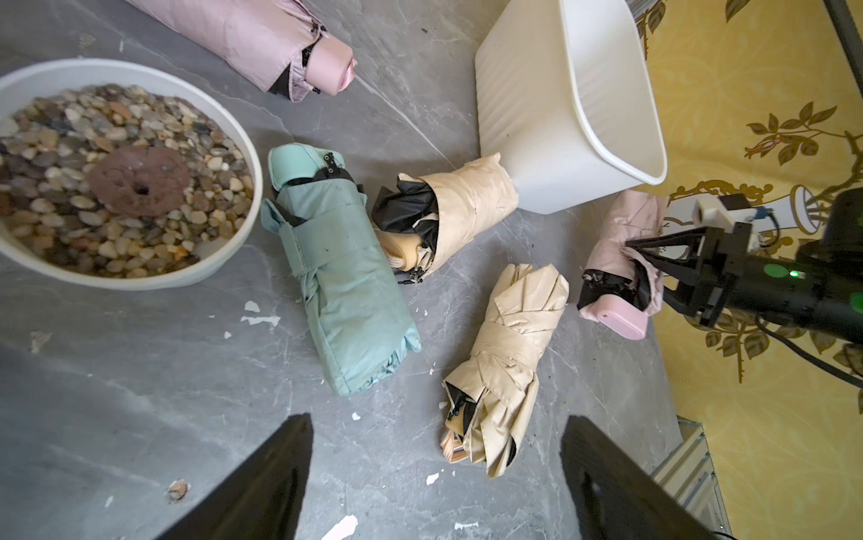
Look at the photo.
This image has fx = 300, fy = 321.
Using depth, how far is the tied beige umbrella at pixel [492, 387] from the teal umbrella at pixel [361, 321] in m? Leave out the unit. 0.125
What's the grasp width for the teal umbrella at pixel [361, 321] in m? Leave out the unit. 0.059
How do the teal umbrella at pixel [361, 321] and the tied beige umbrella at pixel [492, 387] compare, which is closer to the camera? teal umbrella
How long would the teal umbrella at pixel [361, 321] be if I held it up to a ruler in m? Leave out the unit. 0.158
